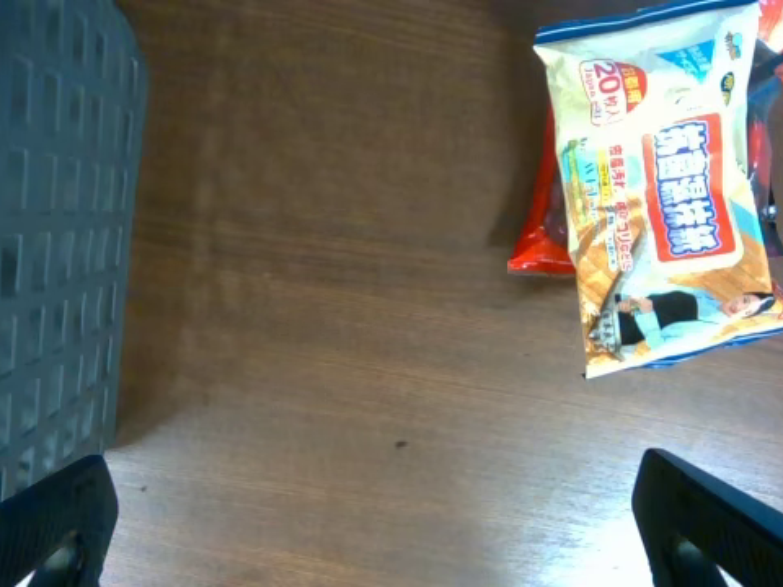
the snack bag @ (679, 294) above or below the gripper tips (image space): above
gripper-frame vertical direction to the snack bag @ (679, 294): down
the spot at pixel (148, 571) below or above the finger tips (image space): below
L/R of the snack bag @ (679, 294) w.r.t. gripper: right
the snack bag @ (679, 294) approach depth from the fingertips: 21 cm
